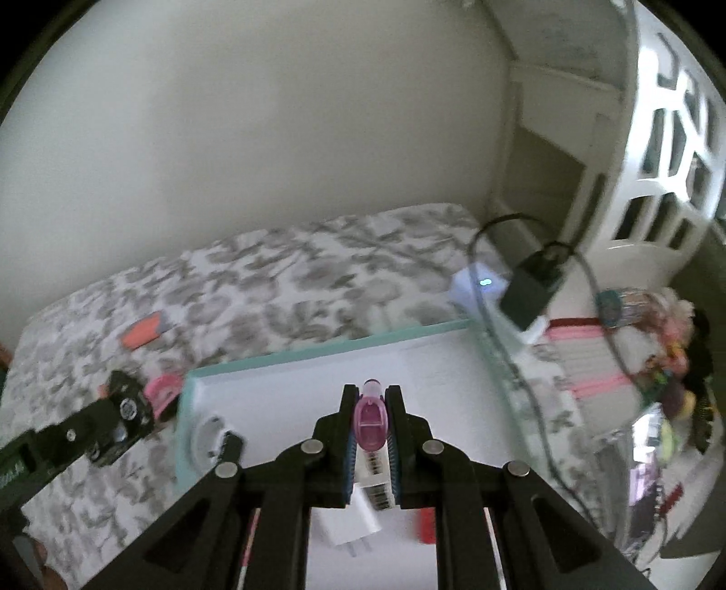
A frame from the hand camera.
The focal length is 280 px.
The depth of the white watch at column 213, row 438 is 19.3 centimetres.
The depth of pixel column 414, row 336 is 26.5 centimetres.
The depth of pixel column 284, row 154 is 36.9 centimetres.
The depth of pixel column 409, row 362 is 26.7 centimetres.
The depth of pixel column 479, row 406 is 23.6 centimetres.
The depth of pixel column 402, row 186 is 44.5 centimetres.
